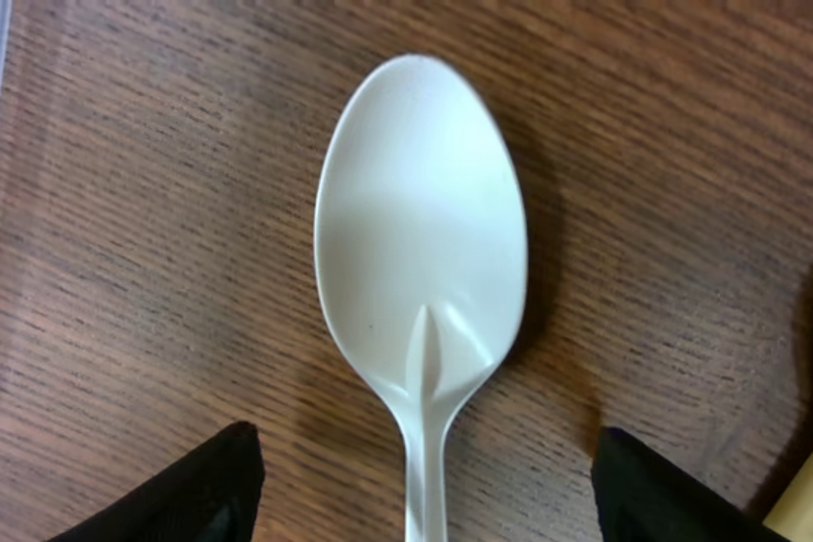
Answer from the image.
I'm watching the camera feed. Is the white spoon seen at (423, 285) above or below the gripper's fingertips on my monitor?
above

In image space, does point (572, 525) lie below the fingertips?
yes

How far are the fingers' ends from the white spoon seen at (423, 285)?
3.4 cm

